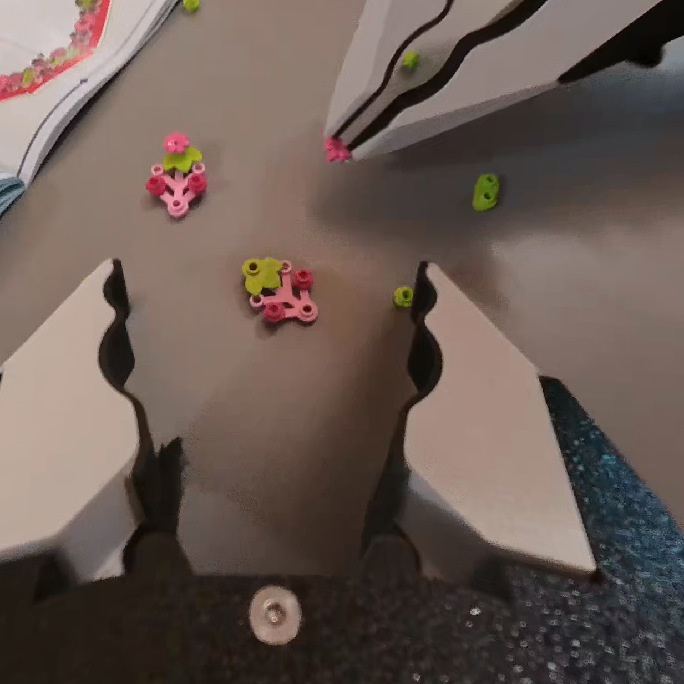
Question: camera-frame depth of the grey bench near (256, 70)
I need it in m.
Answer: 0.186 m

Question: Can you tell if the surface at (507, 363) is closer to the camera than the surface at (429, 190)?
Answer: yes

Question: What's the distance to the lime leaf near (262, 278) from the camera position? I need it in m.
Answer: 0.152 m

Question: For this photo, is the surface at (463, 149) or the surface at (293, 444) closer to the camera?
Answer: the surface at (293, 444)

